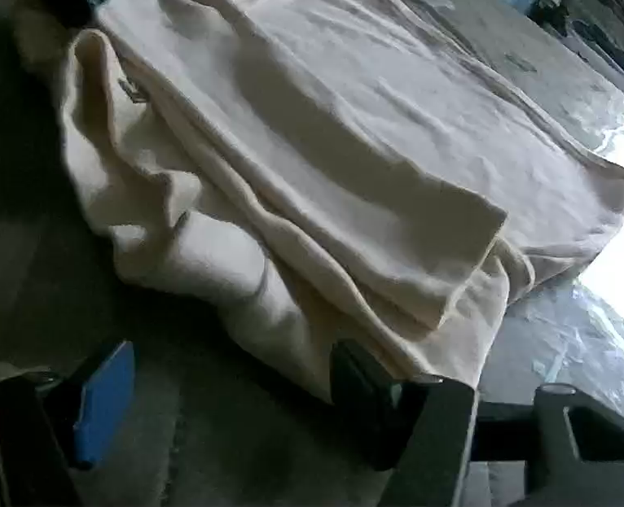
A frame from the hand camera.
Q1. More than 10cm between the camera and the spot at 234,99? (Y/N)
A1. Y.

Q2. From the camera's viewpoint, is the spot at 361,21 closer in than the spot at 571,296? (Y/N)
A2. N.

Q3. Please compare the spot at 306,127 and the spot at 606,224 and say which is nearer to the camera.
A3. The spot at 306,127.

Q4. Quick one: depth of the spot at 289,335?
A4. 19.4cm.

